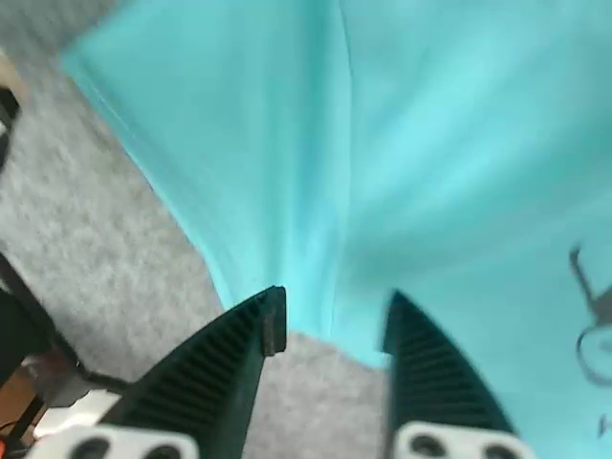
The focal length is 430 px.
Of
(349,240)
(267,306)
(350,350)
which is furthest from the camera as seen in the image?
(350,350)

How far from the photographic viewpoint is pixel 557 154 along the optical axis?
0.143m

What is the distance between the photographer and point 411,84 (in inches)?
5.31

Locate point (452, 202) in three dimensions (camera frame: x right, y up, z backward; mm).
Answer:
(50, 10, -157)

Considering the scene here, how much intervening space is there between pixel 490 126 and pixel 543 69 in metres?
0.022

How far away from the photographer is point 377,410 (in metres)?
0.231

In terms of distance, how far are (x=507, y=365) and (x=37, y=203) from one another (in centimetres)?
21.6

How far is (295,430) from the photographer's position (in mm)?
248

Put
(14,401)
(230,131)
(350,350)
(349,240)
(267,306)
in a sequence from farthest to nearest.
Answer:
(14,401), (350,350), (349,240), (230,131), (267,306)

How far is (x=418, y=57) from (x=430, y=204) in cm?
5.2

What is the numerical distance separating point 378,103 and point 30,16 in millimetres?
112

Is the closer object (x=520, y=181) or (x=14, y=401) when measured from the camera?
(x=520, y=181)

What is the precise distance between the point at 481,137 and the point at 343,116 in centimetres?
4.6

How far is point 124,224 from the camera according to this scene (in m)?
0.176

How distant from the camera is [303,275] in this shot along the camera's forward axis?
0.601 ft

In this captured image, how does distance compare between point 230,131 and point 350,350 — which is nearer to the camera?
point 230,131

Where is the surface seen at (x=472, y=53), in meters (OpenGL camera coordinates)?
(0.047, 0.052, -0.128)

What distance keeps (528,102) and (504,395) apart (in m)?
0.148

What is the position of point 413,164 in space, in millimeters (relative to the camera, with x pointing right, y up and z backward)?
(34, 23, -150)

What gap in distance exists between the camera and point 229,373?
0.095 meters

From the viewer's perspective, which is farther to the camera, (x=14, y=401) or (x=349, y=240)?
(x=14, y=401)

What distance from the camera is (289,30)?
0.129 m

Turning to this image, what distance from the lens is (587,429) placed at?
225 millimetres
